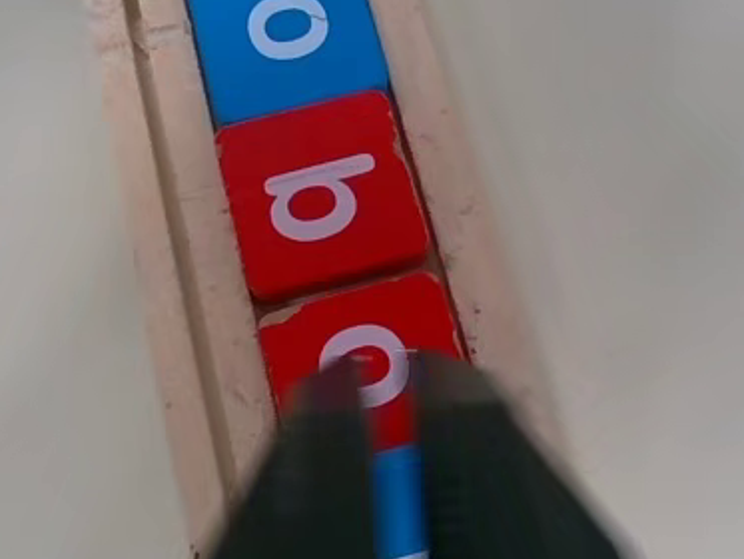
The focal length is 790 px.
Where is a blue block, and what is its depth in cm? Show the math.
Pixel: (284, 24)
Endpoints: (198, 51), (369, 12)
Apparent size = √((369 - 198)² + (51 - 12)²) = 175 px
True size ≈ 3.0 cm
Depth = focal length × true size / apparent size = 790 × 3.0 / 175 = 13.5 cm
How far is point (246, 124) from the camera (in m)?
0.12
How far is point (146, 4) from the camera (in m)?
0.14
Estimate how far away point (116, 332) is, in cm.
14.9
